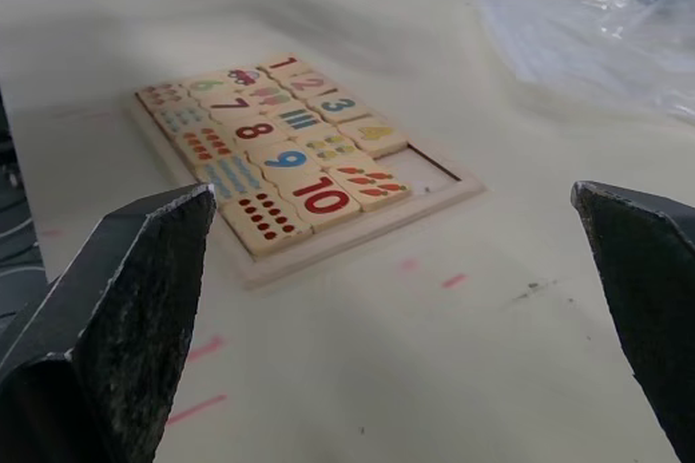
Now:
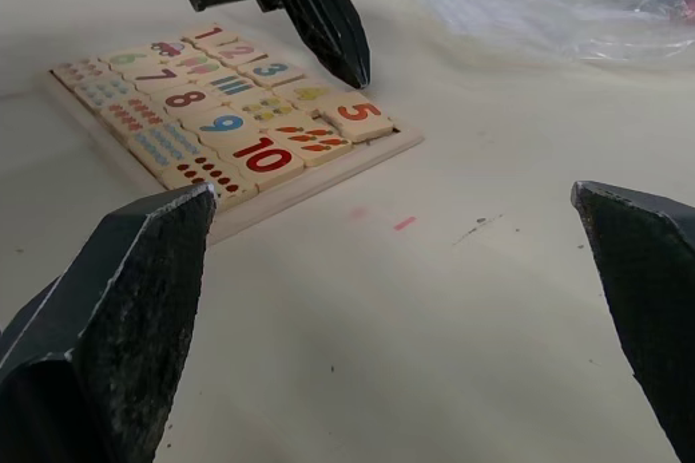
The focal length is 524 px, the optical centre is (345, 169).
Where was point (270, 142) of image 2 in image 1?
[330, 182]
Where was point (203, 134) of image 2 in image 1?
[267, 169]
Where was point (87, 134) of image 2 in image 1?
[161, 159]
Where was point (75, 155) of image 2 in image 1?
[149, 180]
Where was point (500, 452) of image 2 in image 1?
out of view
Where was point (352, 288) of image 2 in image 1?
[393, 345]
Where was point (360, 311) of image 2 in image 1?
[398, 370]
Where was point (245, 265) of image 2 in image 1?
[292, 309]
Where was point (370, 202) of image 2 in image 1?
[422, 254]
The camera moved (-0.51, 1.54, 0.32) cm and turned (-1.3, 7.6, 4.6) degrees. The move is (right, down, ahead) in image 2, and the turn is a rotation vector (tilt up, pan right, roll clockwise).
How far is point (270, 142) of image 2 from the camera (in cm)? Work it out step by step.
Match in image 1: (330, 182)
Lens distortion: small
With the camera's turn undone = (330, 182) rotated by (1.3, -7.6, -4.6) degrees = (260, 174)
Shift in y = 174 − 142 = 32 px
Pixels from centre = 174 − 169 = 5 px
Depth = (focal length × move down − pixels from centre × move ahead) / shift = (524 × 1.54 − 5 × 0.32) / 32 = (806.96 − 1.6) / 32 = 805.36 / 32 = 25.2 cm
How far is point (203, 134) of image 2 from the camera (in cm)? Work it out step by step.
Match in image 1: (267, 169)
Lens distortion: small
With the camera's turn undone = (267, 169) rotated by (1.3, -7.6, -4.6) degrees = (194, 166)
Shift in y = 166 − 134 = 32 px
Pixels from centre = 166 − 169 = -3 px
Depth = (focal length × move down − pixels from centre × move ahead) / shift = (524 × 1.54 − (-3) × 0.32) / 32 = (806.96 − (-0.96)) / 32 = 807.92 / 32 = 25.2 cm
